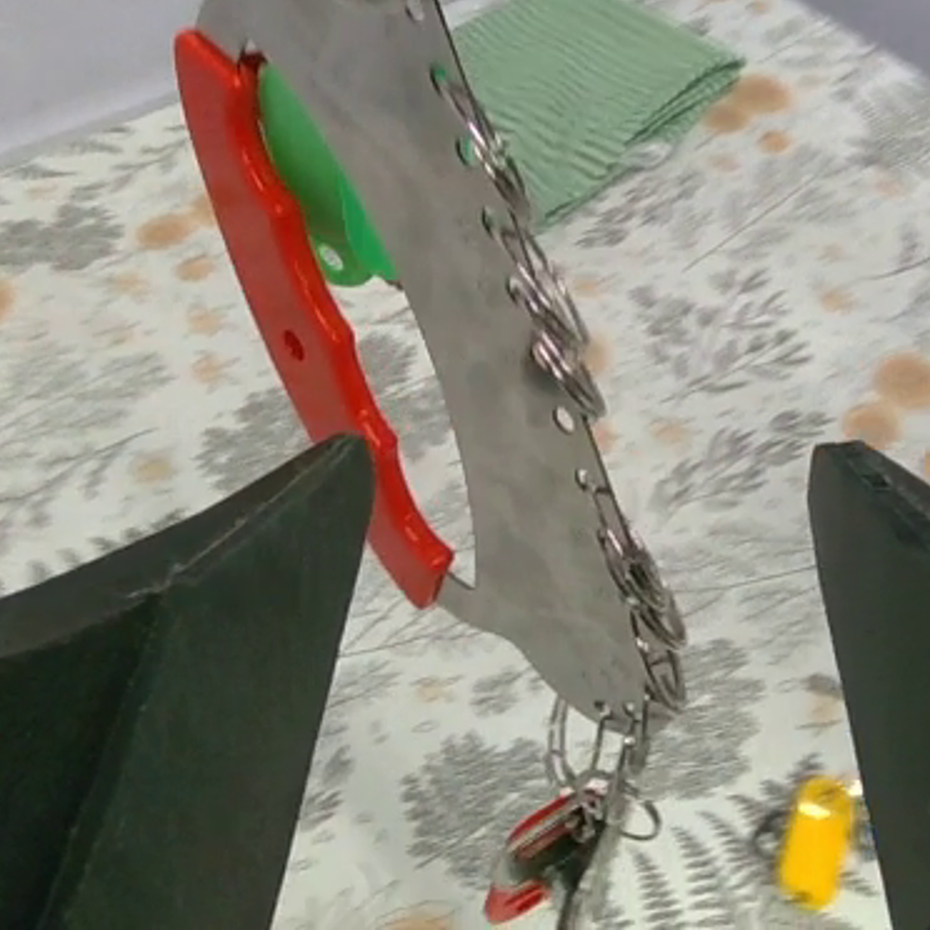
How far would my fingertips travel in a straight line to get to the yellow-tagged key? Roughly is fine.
~28 centimeters
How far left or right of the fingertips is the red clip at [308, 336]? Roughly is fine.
left: 5 centimeters
